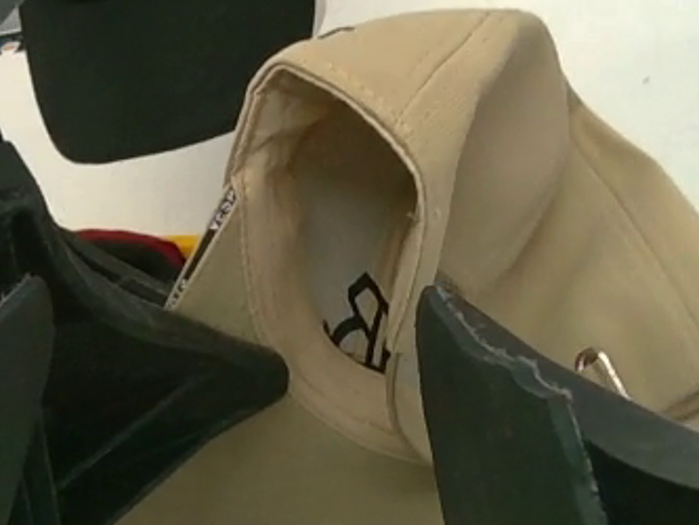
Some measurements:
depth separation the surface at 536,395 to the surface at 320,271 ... 14.9cm
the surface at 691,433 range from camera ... 9.0cm
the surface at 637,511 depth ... 6.9cm
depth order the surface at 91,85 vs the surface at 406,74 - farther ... The surface at 91,85
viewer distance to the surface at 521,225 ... 26.0cm
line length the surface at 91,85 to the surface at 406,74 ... 22.8cm
